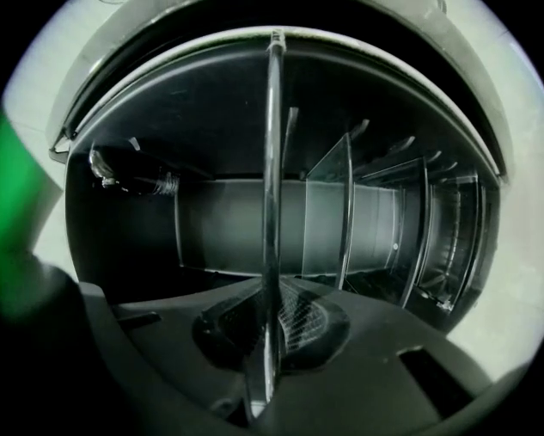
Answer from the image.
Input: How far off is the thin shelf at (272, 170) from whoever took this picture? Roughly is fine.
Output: Approximately 77 millimetres
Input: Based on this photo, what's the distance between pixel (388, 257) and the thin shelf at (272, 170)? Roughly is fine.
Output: Approximately 548 millimetres
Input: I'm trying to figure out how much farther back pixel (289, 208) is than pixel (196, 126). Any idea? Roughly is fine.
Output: Approximately 240 millimetres
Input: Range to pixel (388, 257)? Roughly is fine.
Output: Approximately 371 millimetres
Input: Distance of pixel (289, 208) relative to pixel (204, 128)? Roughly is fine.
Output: Approximately 278 millimetres
